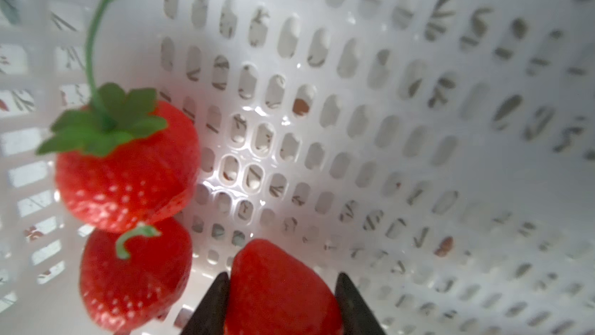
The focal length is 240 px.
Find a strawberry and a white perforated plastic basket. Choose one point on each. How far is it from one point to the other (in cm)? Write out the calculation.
Strawberry: at (266, 289), depth ≈ 7.5 cm
White perforated plastic basket: at (404, 88), depth ≈ 7.3 cm
Difference in the image plane ≈ 7.2 cm
Depth difference = 7.5 − 7.3 = 0.2 cm
Total distance = √(difference in the image plane² + depth difference²) = √(7.2² + 0.2²) = 7.2 cm
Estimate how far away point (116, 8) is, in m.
0.08
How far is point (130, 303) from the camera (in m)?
0.08
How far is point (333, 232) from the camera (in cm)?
10.0
